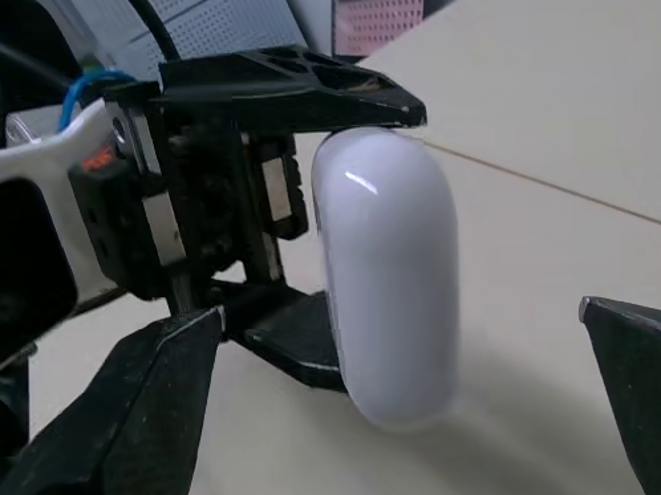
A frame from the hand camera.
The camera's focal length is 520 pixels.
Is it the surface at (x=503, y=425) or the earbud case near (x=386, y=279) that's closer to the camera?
the earbud case near (x=386, y=279)
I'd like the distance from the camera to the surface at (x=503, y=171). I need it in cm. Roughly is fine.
~38 centimeters
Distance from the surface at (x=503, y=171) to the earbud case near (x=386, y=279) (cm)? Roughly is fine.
~33 centimeters
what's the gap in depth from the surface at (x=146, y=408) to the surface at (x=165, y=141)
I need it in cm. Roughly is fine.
~7 centimeters
